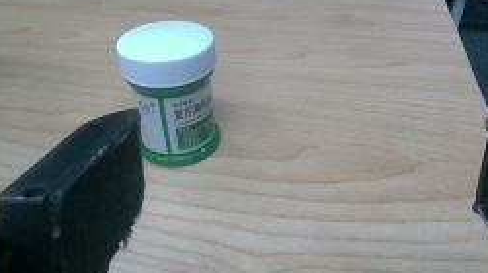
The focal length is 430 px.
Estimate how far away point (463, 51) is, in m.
0.288
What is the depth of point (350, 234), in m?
0.162
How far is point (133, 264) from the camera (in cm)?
15.1
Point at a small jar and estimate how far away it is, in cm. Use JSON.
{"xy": [164, 49], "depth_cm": 17.2}
